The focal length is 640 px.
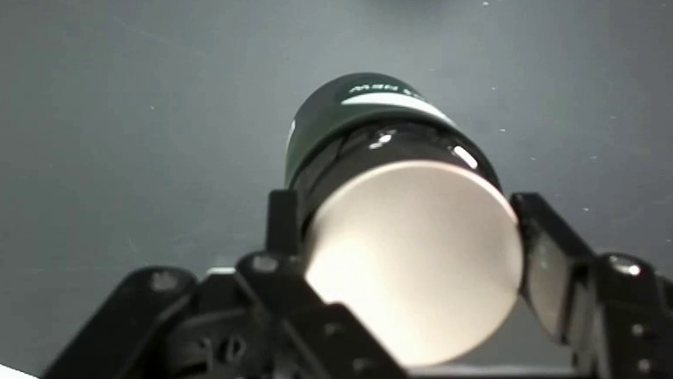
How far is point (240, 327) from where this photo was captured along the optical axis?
116 millimetres

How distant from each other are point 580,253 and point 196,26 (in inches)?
13.71

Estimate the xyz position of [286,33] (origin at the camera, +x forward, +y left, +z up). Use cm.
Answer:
(42.0, 3.4, 10.4)

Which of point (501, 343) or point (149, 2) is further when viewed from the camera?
point (501, 343)

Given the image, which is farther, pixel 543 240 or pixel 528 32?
pixel 528 32

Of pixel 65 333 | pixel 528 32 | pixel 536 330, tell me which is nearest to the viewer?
pixel 528 32

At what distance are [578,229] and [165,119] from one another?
1.005 feet

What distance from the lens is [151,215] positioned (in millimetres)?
513

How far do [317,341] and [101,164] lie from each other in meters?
0.443

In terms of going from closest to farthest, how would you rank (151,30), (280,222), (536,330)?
(280,222)
(151,30)
(536,330)

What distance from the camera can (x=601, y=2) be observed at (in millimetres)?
383

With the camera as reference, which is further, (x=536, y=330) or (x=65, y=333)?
(x=65, y=333)

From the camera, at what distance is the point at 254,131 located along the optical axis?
461 mm

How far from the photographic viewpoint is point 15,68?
463mm

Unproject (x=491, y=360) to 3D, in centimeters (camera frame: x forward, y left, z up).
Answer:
(53.3, -12.4, -13.7)

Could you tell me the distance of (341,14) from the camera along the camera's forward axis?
1.340ft

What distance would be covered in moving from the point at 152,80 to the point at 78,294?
0.235 meters

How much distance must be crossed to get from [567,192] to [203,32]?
0.272 meters

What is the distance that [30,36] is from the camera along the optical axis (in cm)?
44.8

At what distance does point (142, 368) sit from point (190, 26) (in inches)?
14.45

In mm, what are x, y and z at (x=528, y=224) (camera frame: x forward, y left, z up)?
(156, -46, -8)

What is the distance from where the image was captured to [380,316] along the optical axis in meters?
0.166

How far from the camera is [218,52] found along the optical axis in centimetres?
43.4
